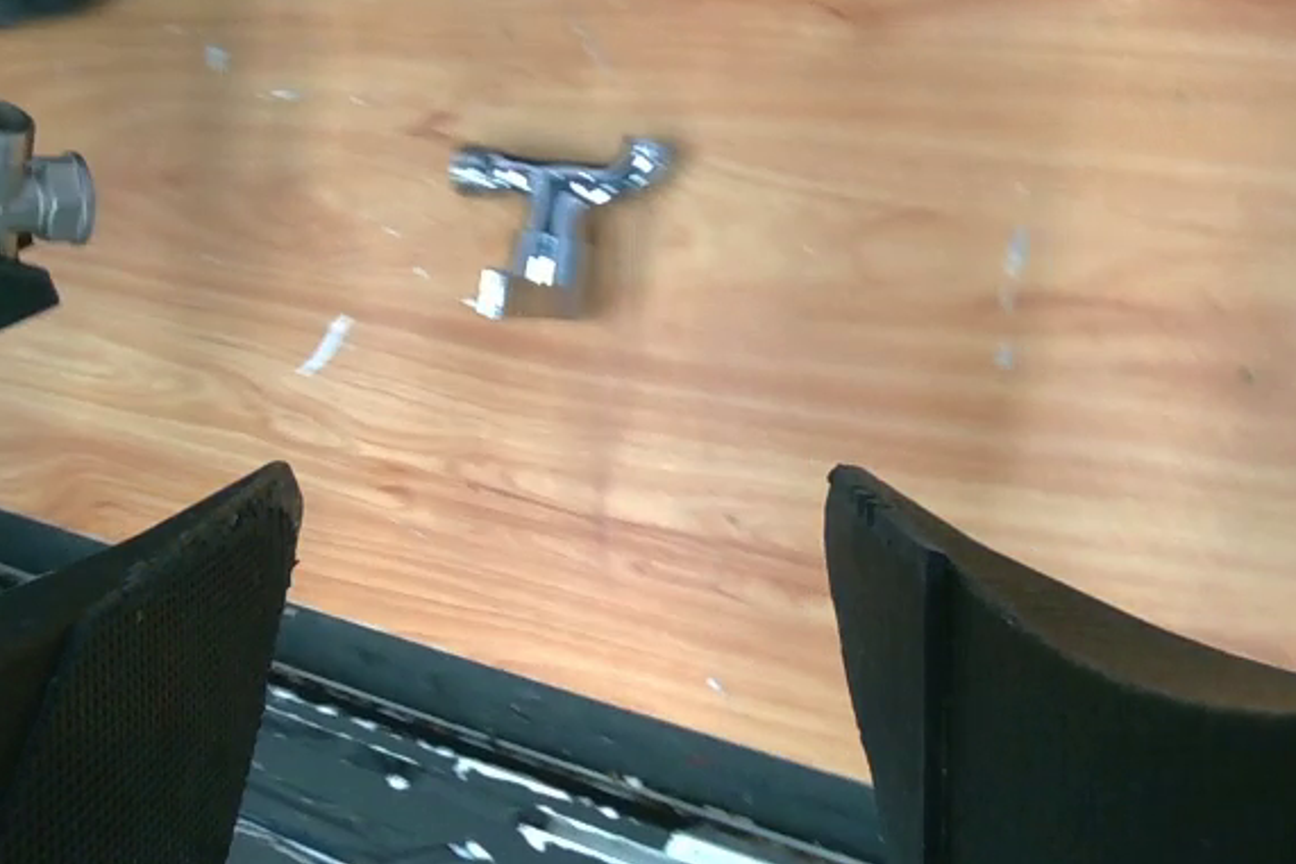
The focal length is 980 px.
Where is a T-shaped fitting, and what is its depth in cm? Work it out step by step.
Location: (536, 289)
Opposite edges: (560, 163), (569, 315)
Apparent size = sqrt((569 - 560)^2 + (315 - 163)^2) = 152 px
Physical size: about 5.2 cm
Distance from the camera = focal length * physical size / apparent size = 980 * 5.2 / 152 = 33.5 cm
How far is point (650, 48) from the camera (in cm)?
34.1
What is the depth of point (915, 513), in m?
0.12
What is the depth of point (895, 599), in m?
0.11
